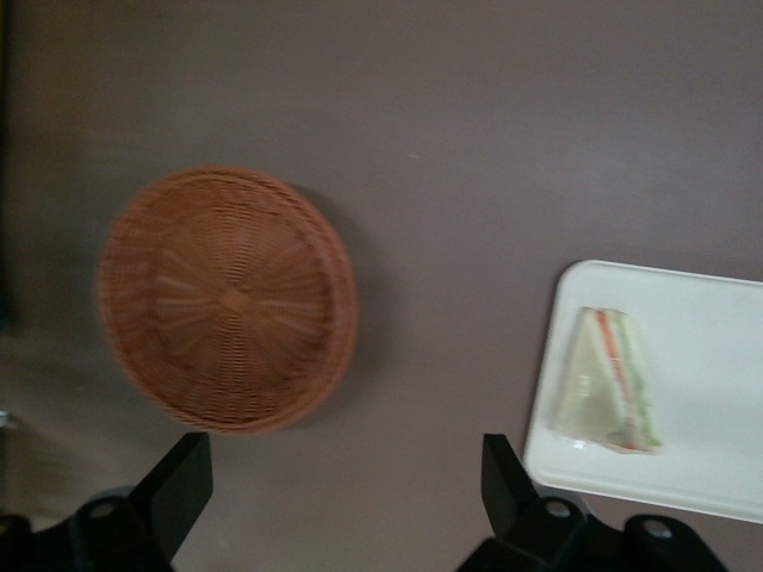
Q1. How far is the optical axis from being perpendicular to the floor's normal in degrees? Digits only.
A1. 79

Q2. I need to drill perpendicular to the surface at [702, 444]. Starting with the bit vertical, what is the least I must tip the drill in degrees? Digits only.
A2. 1

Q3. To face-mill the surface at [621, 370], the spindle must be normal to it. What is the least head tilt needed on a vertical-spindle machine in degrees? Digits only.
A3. 7

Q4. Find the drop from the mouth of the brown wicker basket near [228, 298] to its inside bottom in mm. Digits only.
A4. 45

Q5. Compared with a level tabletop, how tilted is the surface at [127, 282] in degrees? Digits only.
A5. 53

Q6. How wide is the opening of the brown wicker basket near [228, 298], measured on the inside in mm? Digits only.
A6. 273

